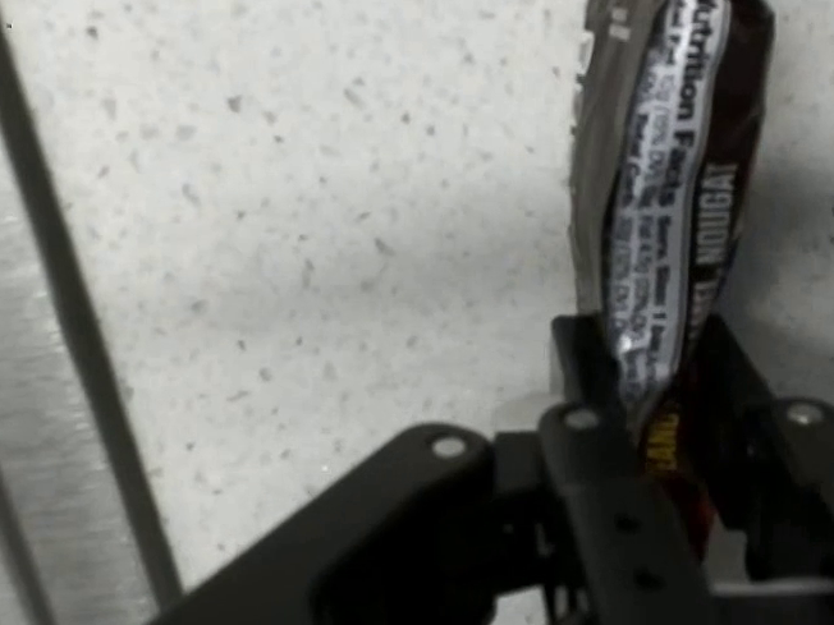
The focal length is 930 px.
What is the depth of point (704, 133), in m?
0.13
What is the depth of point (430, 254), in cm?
17.6
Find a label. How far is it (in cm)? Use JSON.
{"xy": [664, 229], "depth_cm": 13.9}
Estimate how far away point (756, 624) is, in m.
0.09
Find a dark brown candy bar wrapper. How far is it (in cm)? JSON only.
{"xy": [682, 22], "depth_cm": 12.5}
